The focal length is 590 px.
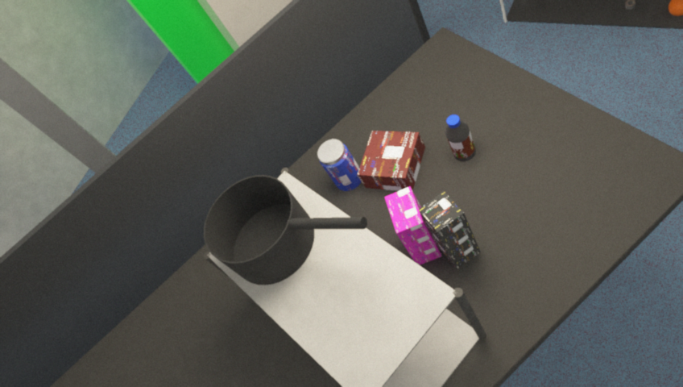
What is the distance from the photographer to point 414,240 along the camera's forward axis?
1299mm

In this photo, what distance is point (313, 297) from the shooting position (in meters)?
1.170

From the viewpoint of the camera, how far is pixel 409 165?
1.470m

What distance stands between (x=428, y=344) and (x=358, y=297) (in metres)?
0.246

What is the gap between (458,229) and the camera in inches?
48.72

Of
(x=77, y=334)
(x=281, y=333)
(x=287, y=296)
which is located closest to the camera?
(x=287, y=296)

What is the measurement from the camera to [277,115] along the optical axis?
1.784 metres

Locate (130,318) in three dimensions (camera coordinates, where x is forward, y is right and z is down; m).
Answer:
(1.635, -0.579, 0.342)

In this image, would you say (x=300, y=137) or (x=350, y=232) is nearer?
(x=350, y=232)

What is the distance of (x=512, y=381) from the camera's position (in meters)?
2.082

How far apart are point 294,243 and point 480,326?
0.408m

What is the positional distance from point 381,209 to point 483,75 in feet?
1.540

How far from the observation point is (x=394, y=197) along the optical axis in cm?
131.0

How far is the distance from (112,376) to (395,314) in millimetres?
880

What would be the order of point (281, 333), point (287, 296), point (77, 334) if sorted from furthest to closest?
1. point (77, 334)
2. point (281, 333)
3. point (287, 296)

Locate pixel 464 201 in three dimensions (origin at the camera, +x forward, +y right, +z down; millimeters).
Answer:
(1434, 296, 18)

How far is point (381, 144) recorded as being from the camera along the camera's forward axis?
1533 mm

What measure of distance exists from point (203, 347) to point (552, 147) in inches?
38.90

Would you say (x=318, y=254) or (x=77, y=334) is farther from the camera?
(x=77, y=334)

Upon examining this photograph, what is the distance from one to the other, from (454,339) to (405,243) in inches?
8.95

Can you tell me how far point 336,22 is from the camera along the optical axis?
1.726 m

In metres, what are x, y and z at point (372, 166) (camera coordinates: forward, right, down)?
(1.507, 0.079, -0.068)

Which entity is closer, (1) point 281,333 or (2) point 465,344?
(2) point 465,344
